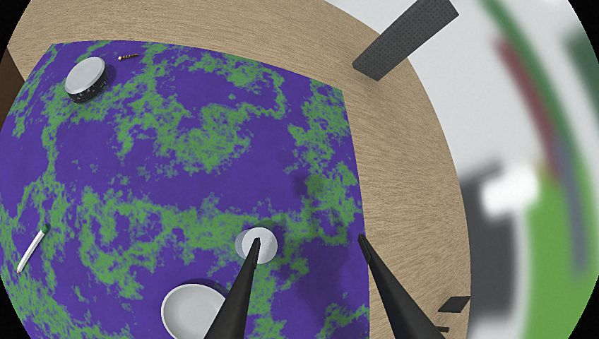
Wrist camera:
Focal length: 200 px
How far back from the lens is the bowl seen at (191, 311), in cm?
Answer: 17.6cm
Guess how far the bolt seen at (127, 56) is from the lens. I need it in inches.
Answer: 8.9in
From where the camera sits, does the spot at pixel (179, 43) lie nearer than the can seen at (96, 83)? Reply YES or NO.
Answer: NO
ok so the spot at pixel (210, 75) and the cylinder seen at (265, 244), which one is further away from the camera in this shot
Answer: The spot at pixel (210, 75)
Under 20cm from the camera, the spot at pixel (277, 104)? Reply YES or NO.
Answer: NO
